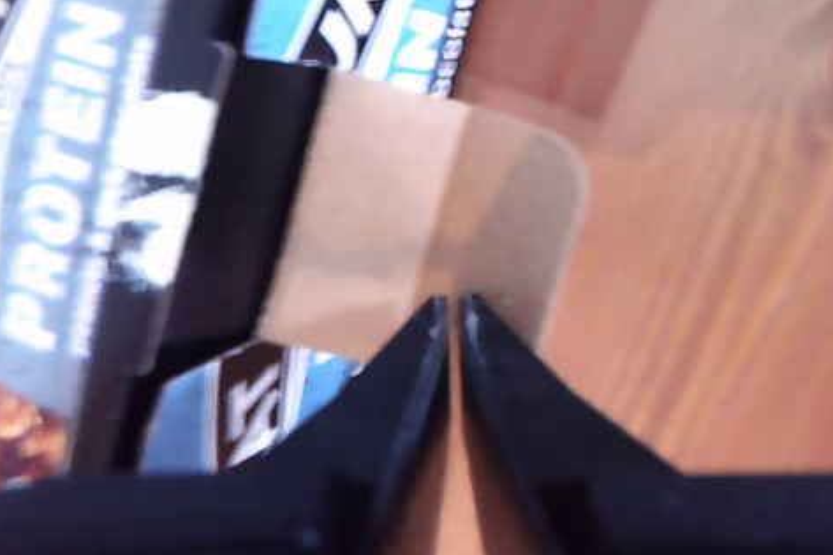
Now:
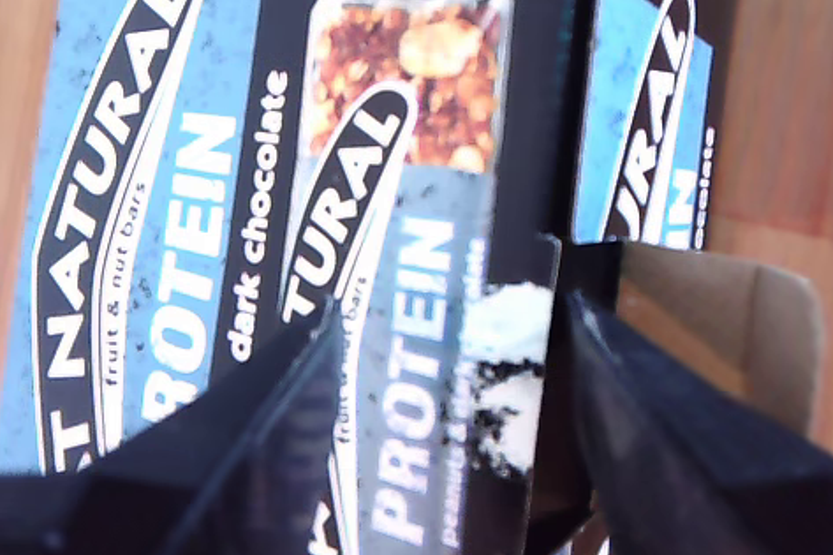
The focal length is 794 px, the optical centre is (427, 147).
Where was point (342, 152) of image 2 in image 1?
out of view
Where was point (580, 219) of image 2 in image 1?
[260, 31]
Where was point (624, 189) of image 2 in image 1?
[334, 13]
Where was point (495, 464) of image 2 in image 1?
[134, 277]
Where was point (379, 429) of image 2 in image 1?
[19, 230]
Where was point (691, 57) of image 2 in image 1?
out of view
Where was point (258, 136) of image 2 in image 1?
out of view
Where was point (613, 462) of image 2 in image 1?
on the gripper
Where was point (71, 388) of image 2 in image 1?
out of view
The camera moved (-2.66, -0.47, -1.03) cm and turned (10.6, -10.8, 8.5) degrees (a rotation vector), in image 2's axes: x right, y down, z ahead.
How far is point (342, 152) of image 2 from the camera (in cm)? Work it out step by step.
Same point in image 1: out of view, so can't triangulate
Depth: about 14.5 cm
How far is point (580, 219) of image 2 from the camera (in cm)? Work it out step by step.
Same point in image 1: (260, 31)
Lens distortion: small
With the camera's turn undone = (260, 31) rotated by (-10.6, 10.8, -8.5) degrees = (409, 194)
Disparity in x = 409 - 580 = -171 px
Pixels from centre = 409 - 427 = -18 px
Depth = (focal length * move right - pixels from centre * move ahead) / disparity = (794 * (-2.66) - (-18) * (-1.03)) / (-171) = (-2112.04 - 18.54) / (-171) = -2130.58 / (-171) = 12.5 cm
